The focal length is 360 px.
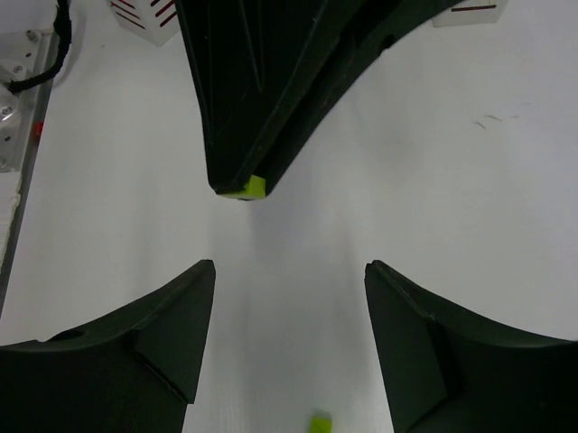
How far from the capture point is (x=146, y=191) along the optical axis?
0.348 meters

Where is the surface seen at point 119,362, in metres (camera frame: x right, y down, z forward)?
(-0.035, 0.028, 0.070)

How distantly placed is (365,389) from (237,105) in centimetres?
23.8

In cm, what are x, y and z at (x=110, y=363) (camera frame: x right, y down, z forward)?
(-3.5, 2.7, 6.6)

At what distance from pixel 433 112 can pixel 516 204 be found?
12.3 centimetres

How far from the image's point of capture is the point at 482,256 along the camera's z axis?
0.306 meters

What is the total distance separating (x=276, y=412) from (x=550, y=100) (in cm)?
40.2

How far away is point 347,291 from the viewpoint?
30.1cm

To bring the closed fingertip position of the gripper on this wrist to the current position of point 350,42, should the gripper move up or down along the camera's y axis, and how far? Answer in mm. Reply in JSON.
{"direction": "up", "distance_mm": 85}

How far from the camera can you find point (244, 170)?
0.395 ft

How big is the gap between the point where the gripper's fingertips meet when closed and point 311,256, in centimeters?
16.6

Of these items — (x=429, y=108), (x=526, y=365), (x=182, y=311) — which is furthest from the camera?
(x=429, y=108)

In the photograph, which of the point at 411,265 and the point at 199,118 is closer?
the point at 411,265

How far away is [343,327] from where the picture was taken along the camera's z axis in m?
0.289

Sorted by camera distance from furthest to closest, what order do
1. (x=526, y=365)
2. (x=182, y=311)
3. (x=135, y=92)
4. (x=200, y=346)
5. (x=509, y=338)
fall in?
1. (x=135, y=92)
2. (x=200, y=346)
3. (x=182, y=311)
4. (x=509, y=338)
5. (x=526, y=365)

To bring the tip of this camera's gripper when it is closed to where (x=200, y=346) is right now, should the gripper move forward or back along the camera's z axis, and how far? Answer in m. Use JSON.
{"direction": "back", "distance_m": 0.020}

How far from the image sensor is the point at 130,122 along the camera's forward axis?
1.258 feet

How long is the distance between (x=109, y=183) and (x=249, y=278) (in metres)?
0.177

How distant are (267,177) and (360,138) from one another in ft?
0.811

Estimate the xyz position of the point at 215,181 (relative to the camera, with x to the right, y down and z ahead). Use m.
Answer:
(-0.028, -0.014, 0.124)

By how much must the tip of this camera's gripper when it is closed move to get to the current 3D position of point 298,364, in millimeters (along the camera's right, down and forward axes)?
(5, 93, 131)

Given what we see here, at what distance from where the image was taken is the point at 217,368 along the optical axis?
11.11 inches

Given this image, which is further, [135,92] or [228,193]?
[135,92]

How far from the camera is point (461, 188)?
0.332 m

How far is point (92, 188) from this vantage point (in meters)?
0.353

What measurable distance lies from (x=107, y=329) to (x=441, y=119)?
36.5 cm
